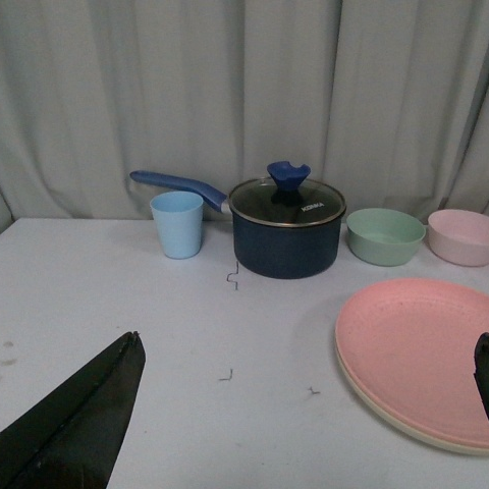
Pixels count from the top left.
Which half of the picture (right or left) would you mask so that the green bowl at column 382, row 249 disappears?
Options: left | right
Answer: right
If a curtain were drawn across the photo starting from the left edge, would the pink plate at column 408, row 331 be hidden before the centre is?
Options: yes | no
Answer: no
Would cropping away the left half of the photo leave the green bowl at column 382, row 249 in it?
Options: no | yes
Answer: yes
